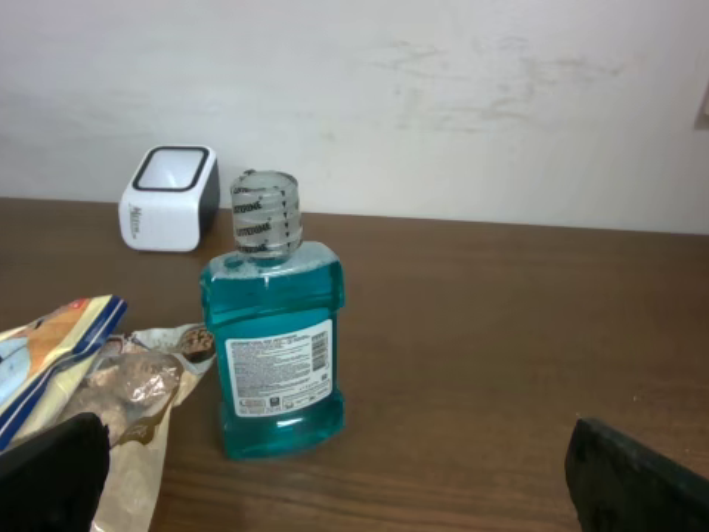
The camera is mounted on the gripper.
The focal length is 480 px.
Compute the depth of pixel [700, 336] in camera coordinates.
~41.9 cm.

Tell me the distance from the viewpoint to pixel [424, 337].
~40.8 cm.

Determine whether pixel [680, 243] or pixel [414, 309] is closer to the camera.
Pixel [414, 309].

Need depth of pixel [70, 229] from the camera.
~58.0 cm.

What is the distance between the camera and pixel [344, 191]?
~62.6 cm.

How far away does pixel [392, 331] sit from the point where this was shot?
~41.3 cm.

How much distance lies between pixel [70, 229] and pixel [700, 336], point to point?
~67.9 cm.

